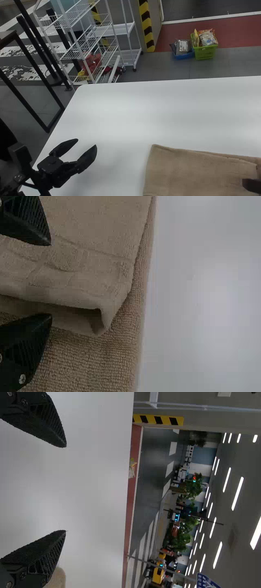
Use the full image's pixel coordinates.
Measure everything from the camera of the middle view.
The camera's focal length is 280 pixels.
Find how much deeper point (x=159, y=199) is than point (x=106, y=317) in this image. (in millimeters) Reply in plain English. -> Approximately 135 mm.
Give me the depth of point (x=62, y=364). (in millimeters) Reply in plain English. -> Looks like 200 mm.
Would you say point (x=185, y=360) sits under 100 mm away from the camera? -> no
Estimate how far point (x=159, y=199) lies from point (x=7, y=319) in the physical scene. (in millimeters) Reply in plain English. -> Around 236 mm.
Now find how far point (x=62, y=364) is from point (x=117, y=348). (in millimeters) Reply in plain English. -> Straight line: 42 mm.
